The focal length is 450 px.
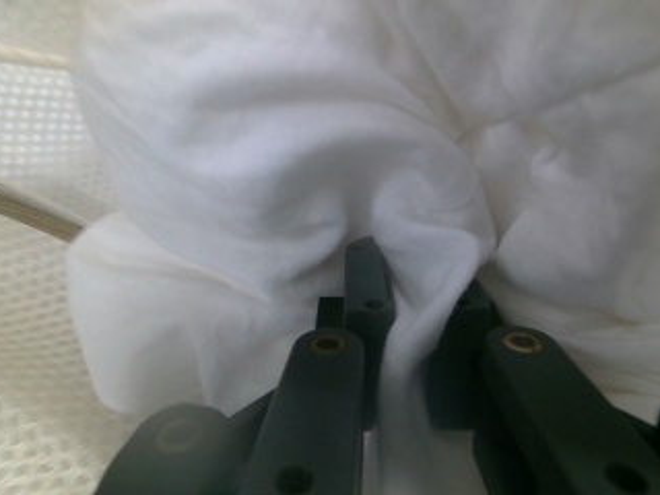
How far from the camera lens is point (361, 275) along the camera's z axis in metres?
0.087

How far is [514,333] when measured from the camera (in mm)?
71

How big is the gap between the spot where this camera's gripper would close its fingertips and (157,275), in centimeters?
5.9

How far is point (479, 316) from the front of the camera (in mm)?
76

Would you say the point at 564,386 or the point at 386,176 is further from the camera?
the point at 386,176

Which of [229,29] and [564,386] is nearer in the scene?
[564,386]

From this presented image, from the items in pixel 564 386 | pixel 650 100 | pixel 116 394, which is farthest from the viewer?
pixel 116 394

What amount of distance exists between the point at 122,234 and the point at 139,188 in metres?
0.020

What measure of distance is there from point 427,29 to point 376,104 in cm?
2.1

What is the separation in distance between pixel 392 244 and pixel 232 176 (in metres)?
0.036

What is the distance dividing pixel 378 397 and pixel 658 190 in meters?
0.069

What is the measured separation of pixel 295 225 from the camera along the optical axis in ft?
0.318

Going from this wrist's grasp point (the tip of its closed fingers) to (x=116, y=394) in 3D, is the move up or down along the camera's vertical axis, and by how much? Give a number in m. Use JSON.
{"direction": "down", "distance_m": 0.028}

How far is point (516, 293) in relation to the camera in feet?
0.314

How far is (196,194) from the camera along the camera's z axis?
0.099 meters

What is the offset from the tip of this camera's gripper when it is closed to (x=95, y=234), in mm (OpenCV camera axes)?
(-82, -10, 19)

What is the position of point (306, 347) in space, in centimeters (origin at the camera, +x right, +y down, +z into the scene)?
(-0.4, 1.5, 6.9)

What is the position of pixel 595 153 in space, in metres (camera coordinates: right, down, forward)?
(0.055, -0.019, 0.089)

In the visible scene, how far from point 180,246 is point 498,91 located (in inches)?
3.28

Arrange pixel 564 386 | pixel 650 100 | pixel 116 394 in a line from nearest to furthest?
pixel 564 386
pixel 650 100
pixel 116 394

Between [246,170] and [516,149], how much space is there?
0.190 feet

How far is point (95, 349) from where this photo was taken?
112 mm

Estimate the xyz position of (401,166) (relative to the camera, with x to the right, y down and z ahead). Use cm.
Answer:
(1.4, -1.6, 9.0)

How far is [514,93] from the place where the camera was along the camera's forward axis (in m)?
0.093

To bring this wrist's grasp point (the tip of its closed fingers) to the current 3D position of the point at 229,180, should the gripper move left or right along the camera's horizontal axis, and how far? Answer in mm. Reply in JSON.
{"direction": "left", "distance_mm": 36}

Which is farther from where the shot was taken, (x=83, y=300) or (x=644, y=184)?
(x=83, y=300)

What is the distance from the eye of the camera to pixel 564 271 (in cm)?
9.0
